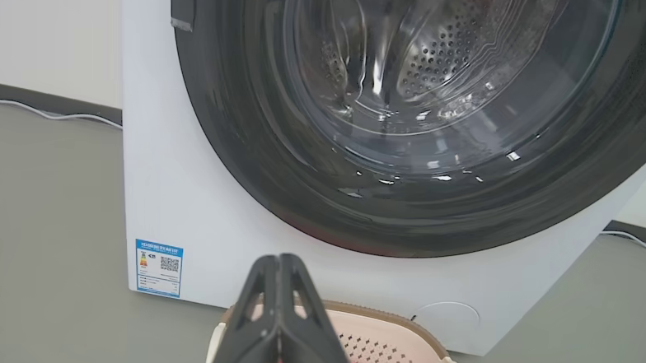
The distance between the camera and the spot at pixel (173, 27) comes out to 33.8 centimetres.
The camera sees the spot at pixel (500, 302) at a depth of 57.4 centimetres.
Comparing the spot at pixel (395, 136) with the spot at pixel (227, 284), the object at greater depth is the spot at pixel (227, 284).
From where the picture was taken, the spot at pixel (392, 30) is about 41.0 centimetres away.
